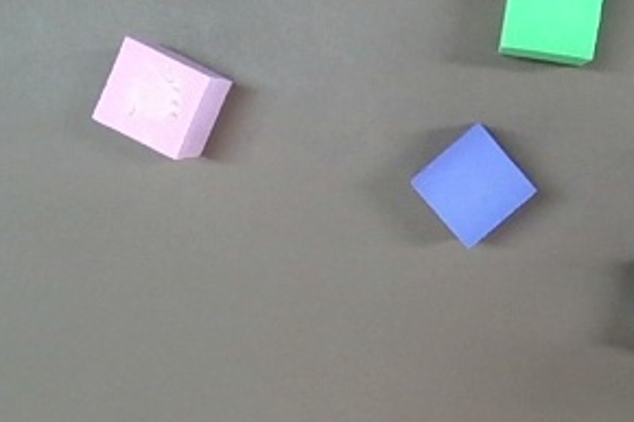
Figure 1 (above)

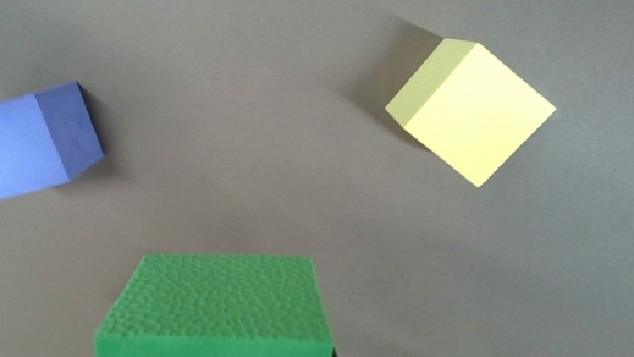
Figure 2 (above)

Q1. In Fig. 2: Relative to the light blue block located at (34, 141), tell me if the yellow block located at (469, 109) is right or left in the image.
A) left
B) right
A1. B

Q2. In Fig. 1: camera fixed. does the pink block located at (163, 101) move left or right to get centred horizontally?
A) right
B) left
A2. A

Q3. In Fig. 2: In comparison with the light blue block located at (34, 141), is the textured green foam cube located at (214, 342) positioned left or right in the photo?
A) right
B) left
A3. A

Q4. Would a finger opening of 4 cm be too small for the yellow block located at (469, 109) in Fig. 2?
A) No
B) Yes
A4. B

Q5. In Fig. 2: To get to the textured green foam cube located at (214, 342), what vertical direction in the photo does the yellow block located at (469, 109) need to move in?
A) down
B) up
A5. A

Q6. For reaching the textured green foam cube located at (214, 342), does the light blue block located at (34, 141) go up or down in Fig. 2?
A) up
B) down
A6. B

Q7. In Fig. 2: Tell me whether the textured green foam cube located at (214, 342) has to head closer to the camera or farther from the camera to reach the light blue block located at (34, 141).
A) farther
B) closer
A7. A

